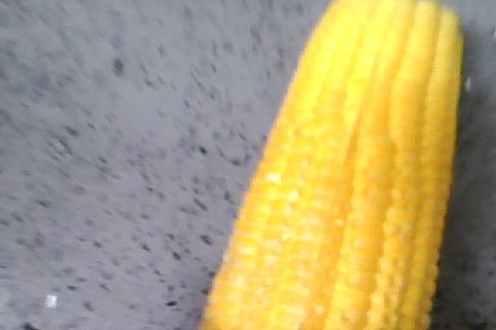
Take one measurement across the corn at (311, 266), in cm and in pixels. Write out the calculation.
True span ≈ 4.9 cm
Opposite edges: (230, 242), (430, 301)
Apparent span = √((430 - 230)² + (301 - 242)²) = 209 px
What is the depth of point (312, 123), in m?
0.148
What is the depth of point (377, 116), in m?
0.146
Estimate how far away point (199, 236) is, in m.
0.187
